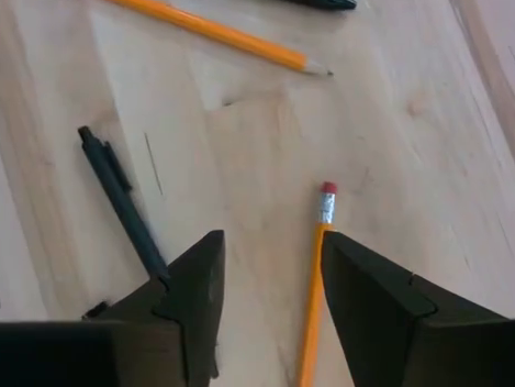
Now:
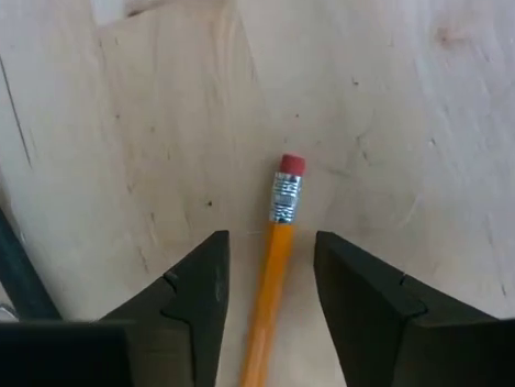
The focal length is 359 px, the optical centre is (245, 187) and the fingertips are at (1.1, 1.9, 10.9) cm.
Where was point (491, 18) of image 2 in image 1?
[435, 98]
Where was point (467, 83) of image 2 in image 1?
[427, 134]
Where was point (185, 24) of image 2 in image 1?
[259, 109]
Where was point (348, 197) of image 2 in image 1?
[363, 206]
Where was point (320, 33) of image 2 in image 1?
[339, 110]
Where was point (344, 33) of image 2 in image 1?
[353, 110]
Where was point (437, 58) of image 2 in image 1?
[408, 121]
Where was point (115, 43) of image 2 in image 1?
[217, 121]
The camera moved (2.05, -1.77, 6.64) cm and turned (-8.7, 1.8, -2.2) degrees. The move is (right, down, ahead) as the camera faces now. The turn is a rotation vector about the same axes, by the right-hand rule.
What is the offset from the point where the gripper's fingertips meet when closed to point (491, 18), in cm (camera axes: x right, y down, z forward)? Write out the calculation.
Match in image 1: (435, 98)
Lens distortion: small
With the camera's turn undone = (435, 98) rotated by (8.7, -1.8, 2.2) degrees = (434, 47)
Parallax in x = 434 − 491 = -57 px
Pixels from centre = 434 − 245 = 189 px
Depth = (focal length × move right − pixels from centre × move ahead) / parallax = (359 × 2.05 − 189 × 6.64) / (-57) = (735.95 − 1254.96) / (-57) = -519.01 / (-57) = 9.1 cm
Right of the camera = (x − centre x) × depth / focal length = (491 − 245) × 9.1 / 359 = 6.2 cm
Down from the camera = (y − centre y) × depth / focal length = (18 − 187) × 9.1 / 359 = -4.3 cm
From the fingertips = (right, down, depth) − fingertips = (6.2, -4.3, 9.1) − (1.1, 1.9, 10.9) = (5.1, -6.2, -1.8) cm
If I closed now, would that point be between the fingertips? no
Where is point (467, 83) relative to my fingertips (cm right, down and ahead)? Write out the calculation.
Match in image 1: (427, 134)
Lens distortion: small
With the camera's turn undone = (427, 134) rotated by (8.7, -1.8, 2.2) degrees = (422, 85)
Parallax in x = 422 − 467 = -45 px
Pixels from centre = 422 − 245 = 177 px
Depth = (focal length × move right − pixels from centre × move ahead) / parallax = (359 × 2.05 − 177 × 6.64) / (-45) = (735.95 − 1175.28) / (-45) = -439.33 / (-45) = 9.8 cm
Right of the camera = (x − centre x) × depth / focal length = (467 − 245) × 9.8 / 359 = 6.1 cm
Down from the camera = (y − centre y) × depth / focal length = (83 − 187) × 9.8 / 359 = -2.8 cm
From the fingertips = (right, down, depth) − fingertips = (6.1, -2.8, 9.8) − (1.1, 1.9, 10.9) = (5.0, -4.7, -1.1) cm
If I closed now, would that point be between the fingertips? no
